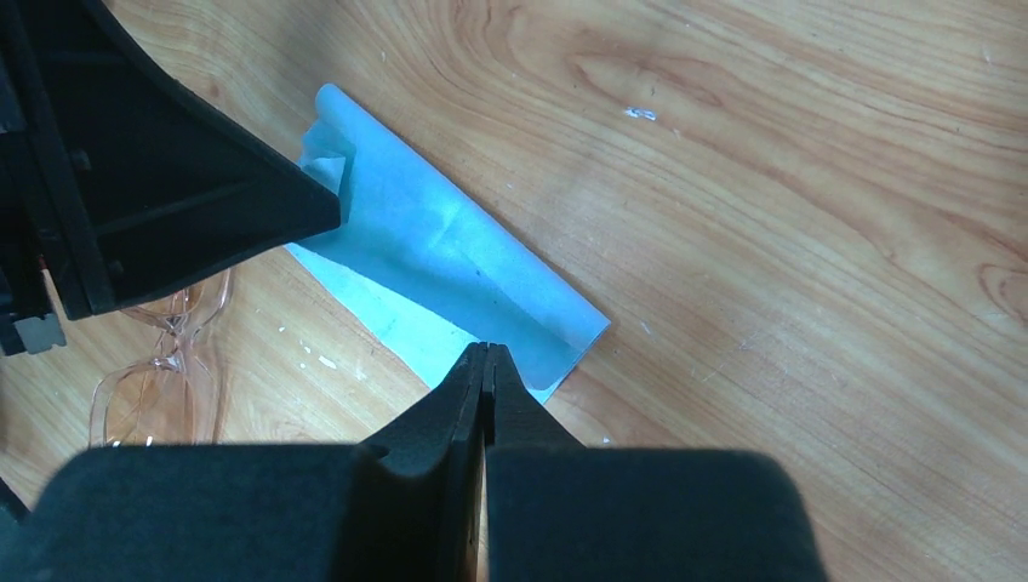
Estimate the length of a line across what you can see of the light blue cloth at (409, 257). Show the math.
Real span ≈ 13.0 cm
Endpoints: (299, 161), (557, 386)
Span in pixels = sqrt((557 - 299)^2 + (386 - 161)^2) = 342 px
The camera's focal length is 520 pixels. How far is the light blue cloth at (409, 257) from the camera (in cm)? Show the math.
Distance = focal length * real span / span in pixels = 520 * 13.0 / 342 = 19.8 cm
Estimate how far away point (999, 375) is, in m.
0.13
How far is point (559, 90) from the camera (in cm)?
16.8
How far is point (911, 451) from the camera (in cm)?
14.2
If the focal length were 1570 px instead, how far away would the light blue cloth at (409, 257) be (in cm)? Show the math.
Distance = focal length * real span / span in pixels = 1570 * 13.0 / 342 = 59.7 cm
